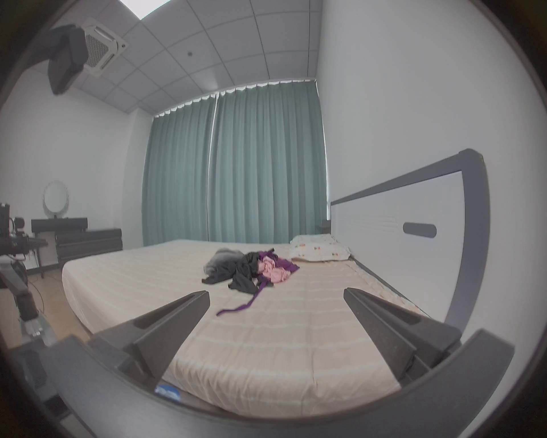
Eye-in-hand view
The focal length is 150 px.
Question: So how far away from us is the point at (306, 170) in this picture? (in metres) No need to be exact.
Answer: 1.9 m

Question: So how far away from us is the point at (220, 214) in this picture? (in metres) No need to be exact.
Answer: 2.1 m

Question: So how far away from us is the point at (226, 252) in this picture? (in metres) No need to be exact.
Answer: 0.8 m

